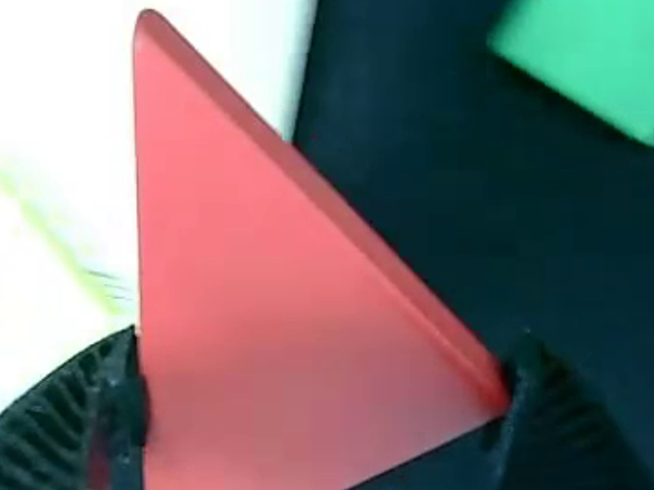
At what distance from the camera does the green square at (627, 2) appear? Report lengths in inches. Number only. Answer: 6.3
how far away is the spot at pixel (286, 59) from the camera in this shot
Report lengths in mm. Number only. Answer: 164
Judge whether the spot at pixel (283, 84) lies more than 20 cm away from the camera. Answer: no
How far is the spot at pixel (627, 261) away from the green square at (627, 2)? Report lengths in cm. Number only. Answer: 5.6
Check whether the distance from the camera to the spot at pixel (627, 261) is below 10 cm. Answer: no
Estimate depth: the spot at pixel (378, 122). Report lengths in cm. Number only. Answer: 17.1
